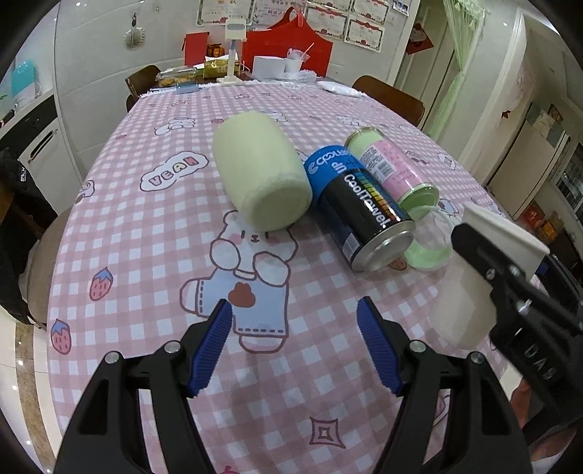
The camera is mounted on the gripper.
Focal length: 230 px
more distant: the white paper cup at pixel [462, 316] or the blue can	blue can
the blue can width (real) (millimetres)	57
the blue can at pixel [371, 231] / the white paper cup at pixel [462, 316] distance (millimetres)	88
